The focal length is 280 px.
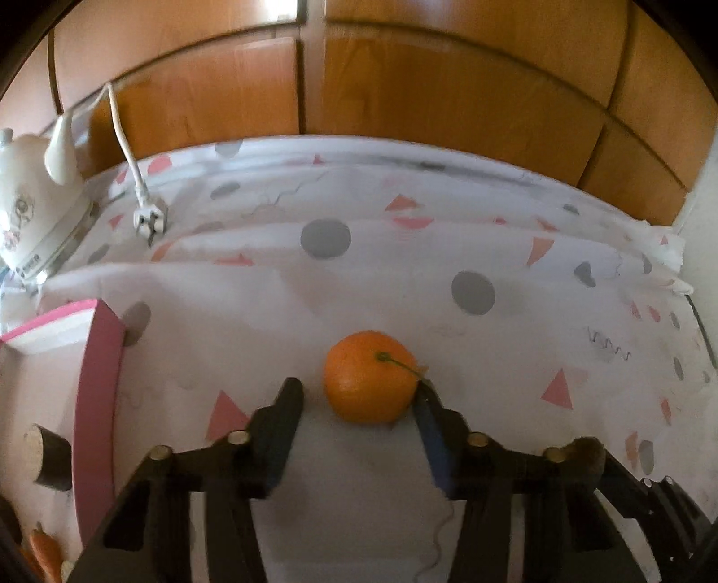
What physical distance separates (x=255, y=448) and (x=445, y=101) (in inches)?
12.89

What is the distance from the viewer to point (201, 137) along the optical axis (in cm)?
23.4

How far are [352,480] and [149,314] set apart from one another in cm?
14.5

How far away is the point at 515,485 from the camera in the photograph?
6.1cm

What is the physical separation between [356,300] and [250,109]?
248 millimetres

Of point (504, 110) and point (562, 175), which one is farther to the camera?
point (562, 175)

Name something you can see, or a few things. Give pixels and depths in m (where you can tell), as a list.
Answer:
- white ceramic kettle [32, 215]
- white patterned tablecloth [404, 268]: 0.170 m
- small citrus fruit [368, 376]: 0.100 m
- pink-rimmed tray [96, 395]

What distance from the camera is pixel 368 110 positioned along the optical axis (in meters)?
0.232

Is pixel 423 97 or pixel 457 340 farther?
pixel 423 97

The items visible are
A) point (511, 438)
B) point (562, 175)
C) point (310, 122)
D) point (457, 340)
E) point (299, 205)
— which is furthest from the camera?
point (562, 175)

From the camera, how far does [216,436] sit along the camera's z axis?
0.103 m

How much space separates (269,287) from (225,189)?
5.78 inches

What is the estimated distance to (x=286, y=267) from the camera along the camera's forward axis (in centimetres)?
15.8

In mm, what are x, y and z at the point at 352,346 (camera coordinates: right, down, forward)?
(-2, 14, 108)

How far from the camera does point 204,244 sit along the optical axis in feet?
0.520

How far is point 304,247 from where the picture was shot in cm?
16.5

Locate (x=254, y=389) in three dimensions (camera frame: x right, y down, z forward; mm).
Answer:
(-48, 36, 119)

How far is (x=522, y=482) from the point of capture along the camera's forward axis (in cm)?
6.0
